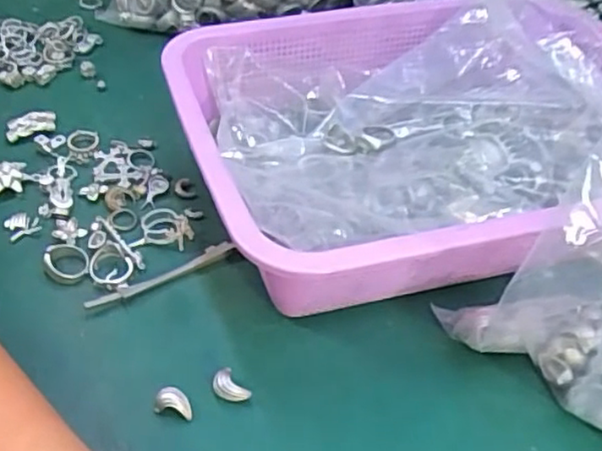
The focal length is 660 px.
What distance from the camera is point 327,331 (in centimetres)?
37.5

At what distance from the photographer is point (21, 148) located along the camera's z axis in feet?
1.46

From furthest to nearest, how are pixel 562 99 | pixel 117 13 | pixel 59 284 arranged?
pixel 117 13 > pixel 562 99 > pixel 59 284

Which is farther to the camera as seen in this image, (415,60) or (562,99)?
(415,60)

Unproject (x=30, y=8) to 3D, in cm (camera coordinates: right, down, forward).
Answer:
(-25.0, -20.2, 58.2)

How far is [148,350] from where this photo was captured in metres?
0.35

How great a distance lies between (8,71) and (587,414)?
1.508ft

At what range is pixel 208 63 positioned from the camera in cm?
43.5

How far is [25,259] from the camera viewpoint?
0.38 m

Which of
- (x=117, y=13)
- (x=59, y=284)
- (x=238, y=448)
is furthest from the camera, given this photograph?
(x=117, y=13)

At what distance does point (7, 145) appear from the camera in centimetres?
44.4

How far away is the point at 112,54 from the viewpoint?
0.55m

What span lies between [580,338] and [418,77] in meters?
0.21

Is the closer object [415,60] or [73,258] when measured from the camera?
[73,258]

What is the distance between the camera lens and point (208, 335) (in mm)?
360

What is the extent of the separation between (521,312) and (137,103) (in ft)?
1.02

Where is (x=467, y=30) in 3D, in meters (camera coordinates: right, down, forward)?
(0.112, -0.135, 0.485)

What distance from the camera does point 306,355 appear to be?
1.185 feet

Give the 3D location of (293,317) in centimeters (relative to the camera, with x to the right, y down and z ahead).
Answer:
(-0.5, 5.2, 37.3)

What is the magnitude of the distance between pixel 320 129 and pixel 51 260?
196 mm

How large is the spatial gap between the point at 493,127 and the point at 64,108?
0.31 m

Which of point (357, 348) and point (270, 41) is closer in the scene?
point (357, 348)

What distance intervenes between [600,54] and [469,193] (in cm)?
15.4
